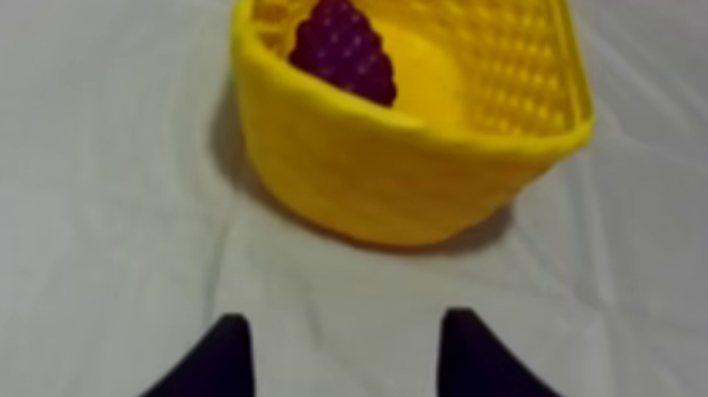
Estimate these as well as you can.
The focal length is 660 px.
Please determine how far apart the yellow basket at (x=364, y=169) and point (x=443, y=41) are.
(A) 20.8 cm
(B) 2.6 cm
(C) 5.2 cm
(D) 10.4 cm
A
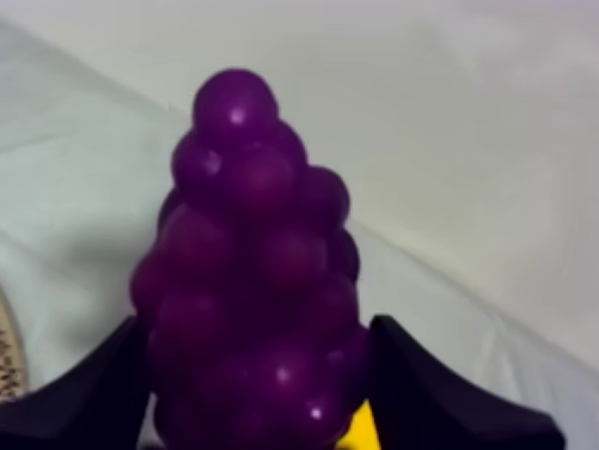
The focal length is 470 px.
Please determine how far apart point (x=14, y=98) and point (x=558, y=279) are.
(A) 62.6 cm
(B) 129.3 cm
A
